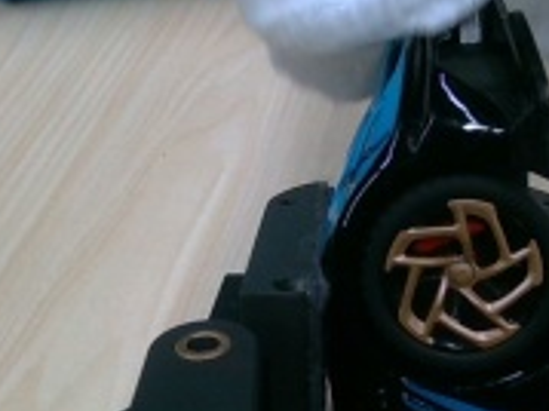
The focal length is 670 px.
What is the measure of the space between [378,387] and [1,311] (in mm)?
185

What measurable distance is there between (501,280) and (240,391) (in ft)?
0.107

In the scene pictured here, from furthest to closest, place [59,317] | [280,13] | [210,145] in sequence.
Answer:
[210,145] → [59,317] → [280,13]

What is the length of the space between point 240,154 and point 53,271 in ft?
0.243

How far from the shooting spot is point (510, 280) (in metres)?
0.074

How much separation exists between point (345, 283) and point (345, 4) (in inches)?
1.73

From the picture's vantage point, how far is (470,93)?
0.255ft

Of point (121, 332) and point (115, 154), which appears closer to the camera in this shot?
point (121, 332)

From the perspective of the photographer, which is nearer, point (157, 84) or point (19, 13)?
point (157, 84)

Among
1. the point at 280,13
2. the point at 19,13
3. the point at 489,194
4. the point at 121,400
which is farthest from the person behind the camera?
the point at 19,13

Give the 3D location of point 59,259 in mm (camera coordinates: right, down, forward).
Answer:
(-72, 18, 237)

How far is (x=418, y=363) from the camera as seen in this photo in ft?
0.242

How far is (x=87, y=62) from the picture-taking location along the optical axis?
0.955 feet

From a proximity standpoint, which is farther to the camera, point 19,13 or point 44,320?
point 19,13

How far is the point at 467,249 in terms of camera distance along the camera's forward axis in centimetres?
7.5

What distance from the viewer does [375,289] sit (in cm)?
7.5

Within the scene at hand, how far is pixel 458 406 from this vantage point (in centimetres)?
7.4

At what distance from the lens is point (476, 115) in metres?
0.077

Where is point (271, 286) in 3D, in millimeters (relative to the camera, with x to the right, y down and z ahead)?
(0, 9, 75)

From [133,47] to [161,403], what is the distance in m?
0.246

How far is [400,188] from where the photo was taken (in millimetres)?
78

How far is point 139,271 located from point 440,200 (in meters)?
0.164

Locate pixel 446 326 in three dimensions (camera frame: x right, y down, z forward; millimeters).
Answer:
(20, 14, 74)
